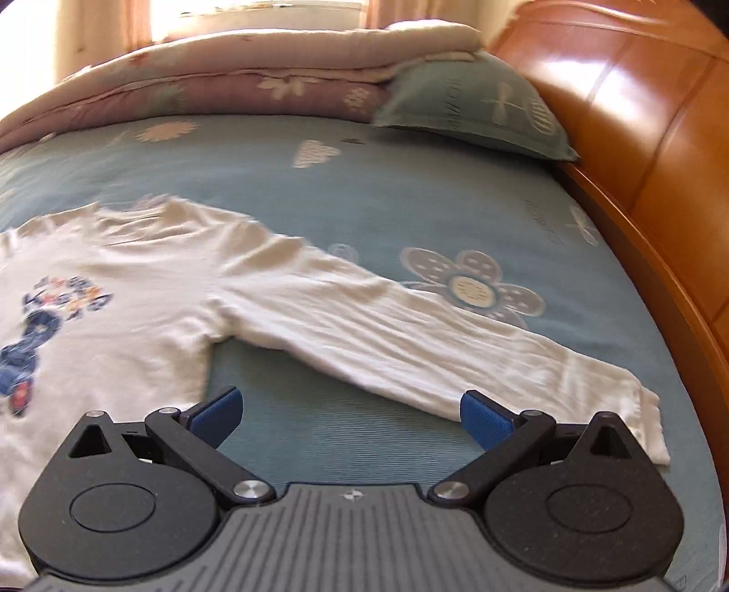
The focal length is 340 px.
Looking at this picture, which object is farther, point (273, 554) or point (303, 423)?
point (303, 423)

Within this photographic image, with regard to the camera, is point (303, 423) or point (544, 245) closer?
point (303, 423)

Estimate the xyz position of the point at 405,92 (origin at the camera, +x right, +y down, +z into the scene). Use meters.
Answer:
(0.111, -0.460, 0.597)

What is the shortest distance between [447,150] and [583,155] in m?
0.312

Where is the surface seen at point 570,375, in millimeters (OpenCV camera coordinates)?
(197, 57, 259)

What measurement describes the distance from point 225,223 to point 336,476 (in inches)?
11.62

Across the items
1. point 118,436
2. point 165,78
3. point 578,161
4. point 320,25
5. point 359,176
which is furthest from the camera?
point 320,25

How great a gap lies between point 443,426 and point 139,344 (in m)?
0.248

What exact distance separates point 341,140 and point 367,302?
44.1 cm

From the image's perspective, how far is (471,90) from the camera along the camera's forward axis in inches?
22.15

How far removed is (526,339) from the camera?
287 millimetres

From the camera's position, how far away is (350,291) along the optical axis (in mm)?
308

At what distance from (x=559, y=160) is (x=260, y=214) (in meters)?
0.652

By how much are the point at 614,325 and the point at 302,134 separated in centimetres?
63.0

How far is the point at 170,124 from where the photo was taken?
650 millimetres

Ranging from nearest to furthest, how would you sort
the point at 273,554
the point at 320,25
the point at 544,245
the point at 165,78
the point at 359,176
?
the point at 273,554 → the point at 544,245 → the point at 359,176 → the point at 165,78 → the point at 320,25

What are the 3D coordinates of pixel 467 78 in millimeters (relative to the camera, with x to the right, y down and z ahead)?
(246, -503, 570)

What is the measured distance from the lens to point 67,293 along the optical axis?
10.58 inches

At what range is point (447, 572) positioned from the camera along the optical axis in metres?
0.037

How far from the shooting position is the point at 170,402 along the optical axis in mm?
213

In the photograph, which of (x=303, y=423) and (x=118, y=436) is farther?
(x=303, y=423)

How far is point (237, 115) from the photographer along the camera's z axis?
2.311ft

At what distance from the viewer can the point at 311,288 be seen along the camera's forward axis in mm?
304
